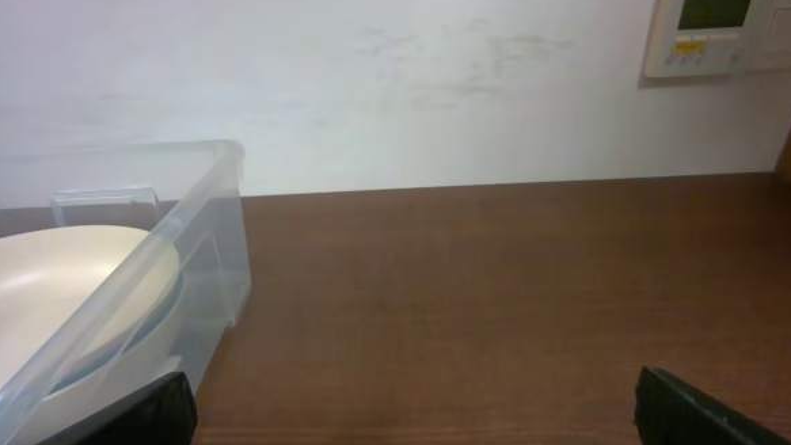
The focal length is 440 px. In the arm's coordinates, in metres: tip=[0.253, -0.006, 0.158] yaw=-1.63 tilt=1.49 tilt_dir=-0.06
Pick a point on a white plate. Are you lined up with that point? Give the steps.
White plate: at (42, 269)
Where the gripper would land if lowered straight down: below the picture
Error right in the picture ≈ -0.309 m
Error up in the picture ≈ 0.237 m
Picture right, in the arm's axes = (cos(yaw), sin(yaw)) = (cos(-1.63), sin(-1.63)) = (-0.059, -0.998)
Picture up, in the arm's axes = (-sin(yaw), cos(yaw)) = (0.998, -0.059)
Move = error right × picture right + error up × picture up = -0.309 × (-0.059, -0.998) + 0.237 × (0.998, -0.059) = (0.255, 0.294) m
New position = tip + move = (0.253, -0.006) + (0.255, 0.294) = (0.508, 0.288) m
Length of the move = √(0.255² + 0.294²) = 0.389 m
Lined up (within 0.02 m)? 0.389 ≥ 0.02, so no
